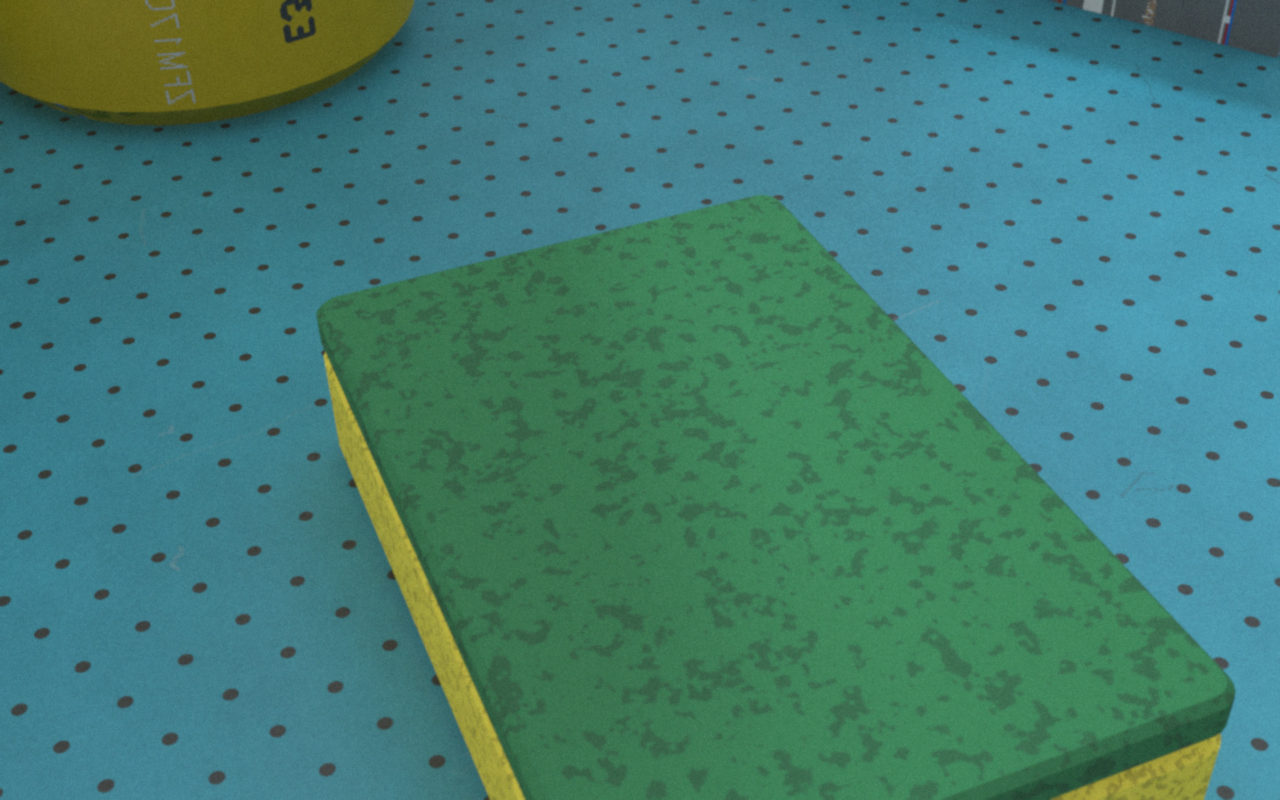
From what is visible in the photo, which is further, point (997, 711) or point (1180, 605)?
point (1180, 605)

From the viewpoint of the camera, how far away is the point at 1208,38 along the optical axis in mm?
324

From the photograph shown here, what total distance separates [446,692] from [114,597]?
4.9cm

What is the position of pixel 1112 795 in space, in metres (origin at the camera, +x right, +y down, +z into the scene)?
(0.047, 0.039, 0.159)

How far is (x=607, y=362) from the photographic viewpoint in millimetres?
203

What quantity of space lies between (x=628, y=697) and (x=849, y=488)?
0.039m

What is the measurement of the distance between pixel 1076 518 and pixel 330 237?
0.475 feet

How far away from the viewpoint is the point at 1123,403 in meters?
0.234

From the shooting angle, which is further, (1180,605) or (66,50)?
(66,50)

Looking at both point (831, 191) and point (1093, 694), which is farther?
point (831, 191)

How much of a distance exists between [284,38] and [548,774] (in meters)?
0.187

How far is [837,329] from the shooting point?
20.8 cm

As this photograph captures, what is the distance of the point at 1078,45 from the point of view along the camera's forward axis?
1.065 feet

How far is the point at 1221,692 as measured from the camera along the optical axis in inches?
6.24

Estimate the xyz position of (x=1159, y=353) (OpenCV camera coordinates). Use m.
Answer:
(0.078, -0.007, 0.243)

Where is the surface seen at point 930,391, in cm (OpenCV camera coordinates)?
(3.5, -0.1, 19.7)

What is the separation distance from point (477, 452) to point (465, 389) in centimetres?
1.2

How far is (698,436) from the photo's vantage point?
19.1 centimetres

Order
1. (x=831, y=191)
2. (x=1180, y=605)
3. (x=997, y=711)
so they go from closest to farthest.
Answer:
1. (x=997, y=711)
2. (x=1180, y=605)
3. (x=831, y=191)

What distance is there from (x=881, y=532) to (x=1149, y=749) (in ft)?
0.119

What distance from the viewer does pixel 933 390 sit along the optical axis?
0.197 meters

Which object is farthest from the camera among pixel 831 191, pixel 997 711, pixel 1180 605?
pixel 831 191

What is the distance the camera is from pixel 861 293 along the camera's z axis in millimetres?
214
